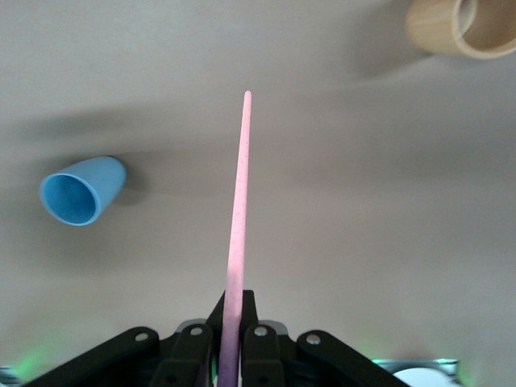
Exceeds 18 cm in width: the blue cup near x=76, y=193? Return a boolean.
False
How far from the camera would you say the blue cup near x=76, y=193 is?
About 46.5 cm from the camera.
